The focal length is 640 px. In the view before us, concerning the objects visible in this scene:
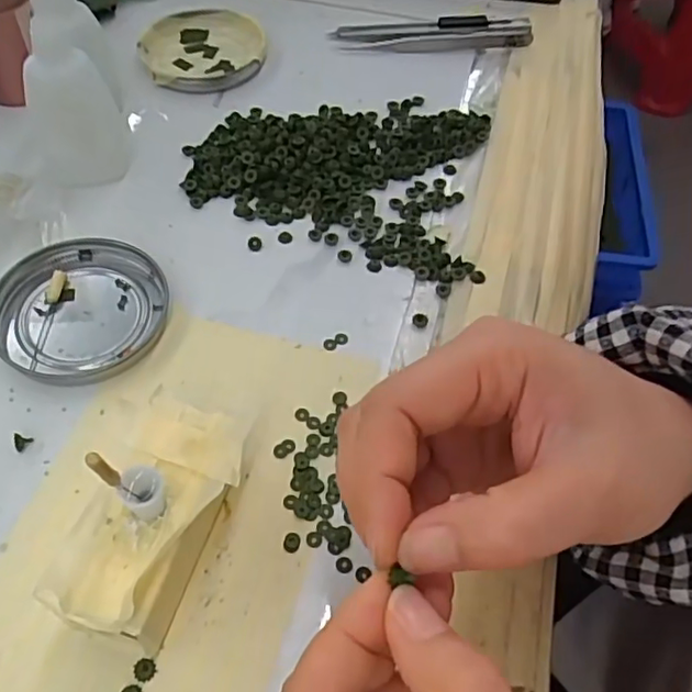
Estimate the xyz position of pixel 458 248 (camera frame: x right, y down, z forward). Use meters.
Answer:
(0.055, -0.048, 0.324)

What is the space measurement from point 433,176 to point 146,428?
219mm

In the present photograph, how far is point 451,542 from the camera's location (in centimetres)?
16.6

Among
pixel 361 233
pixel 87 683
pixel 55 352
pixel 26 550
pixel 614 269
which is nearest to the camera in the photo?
pixel 87 683

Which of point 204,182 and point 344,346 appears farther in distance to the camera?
point 204,182

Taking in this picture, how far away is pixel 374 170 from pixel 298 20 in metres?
0.168

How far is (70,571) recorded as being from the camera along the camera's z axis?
0.191m

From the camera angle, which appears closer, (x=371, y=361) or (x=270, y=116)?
(x=371, y=361)

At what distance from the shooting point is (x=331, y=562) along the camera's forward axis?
0.233 m

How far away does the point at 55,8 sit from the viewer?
31.3 cm

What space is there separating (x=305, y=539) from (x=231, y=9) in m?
0.366

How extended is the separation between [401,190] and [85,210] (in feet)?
0.549

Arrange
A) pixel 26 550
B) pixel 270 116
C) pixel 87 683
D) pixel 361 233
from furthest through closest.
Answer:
pixel 270 116 → pixel 361 233 → pixel 26 550 → pixel 87 683

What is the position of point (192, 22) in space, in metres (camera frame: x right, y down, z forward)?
(-0.104, -0.217, 0.432)

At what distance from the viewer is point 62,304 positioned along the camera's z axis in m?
0.292

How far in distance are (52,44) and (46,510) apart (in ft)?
0.705

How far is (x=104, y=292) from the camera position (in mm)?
299

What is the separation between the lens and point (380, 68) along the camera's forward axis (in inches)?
17.30

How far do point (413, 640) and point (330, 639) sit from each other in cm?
2.1

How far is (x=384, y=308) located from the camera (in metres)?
0.306

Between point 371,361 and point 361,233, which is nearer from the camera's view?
point 371,361

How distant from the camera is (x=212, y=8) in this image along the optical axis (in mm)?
442

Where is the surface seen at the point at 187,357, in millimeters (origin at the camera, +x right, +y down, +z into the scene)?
(-71, 5, 281)
